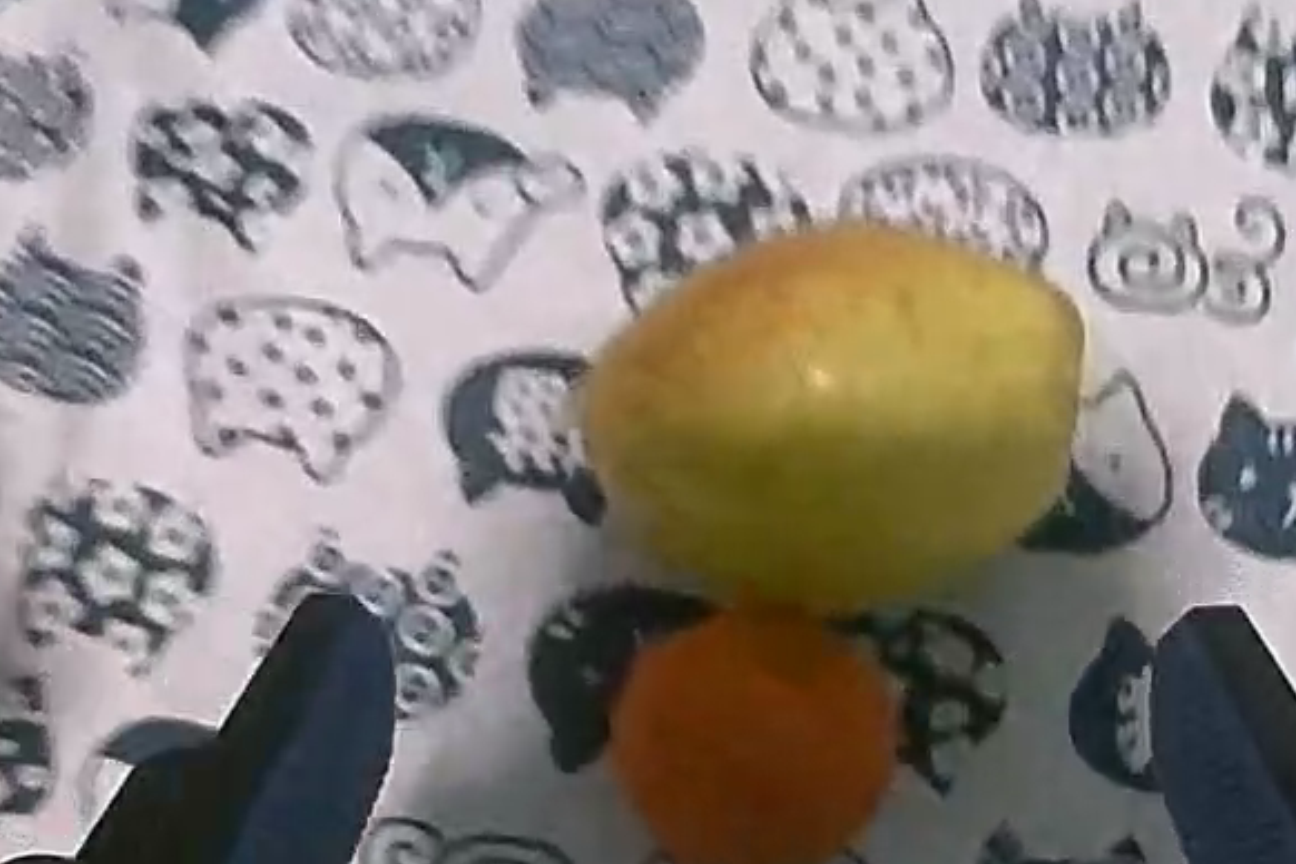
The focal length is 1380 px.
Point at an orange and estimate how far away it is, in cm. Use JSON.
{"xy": [753, 724], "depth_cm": 20.0}
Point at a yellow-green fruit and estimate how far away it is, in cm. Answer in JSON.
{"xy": [840, 413], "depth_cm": 19.8}
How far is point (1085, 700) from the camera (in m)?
0.24
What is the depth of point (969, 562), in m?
0.21
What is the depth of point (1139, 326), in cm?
27.0
